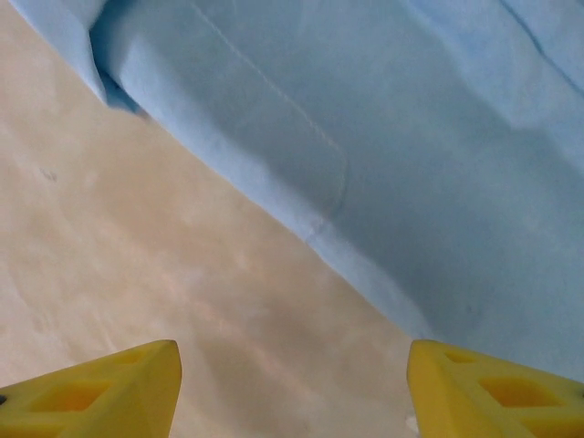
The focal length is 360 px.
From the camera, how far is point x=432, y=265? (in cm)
13.6 centimetres
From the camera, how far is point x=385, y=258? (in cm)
13.7 centimetres
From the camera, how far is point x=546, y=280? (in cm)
13.3 centimetres
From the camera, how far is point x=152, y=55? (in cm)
12.5 centimetres
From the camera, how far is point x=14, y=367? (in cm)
15.7 centimetres
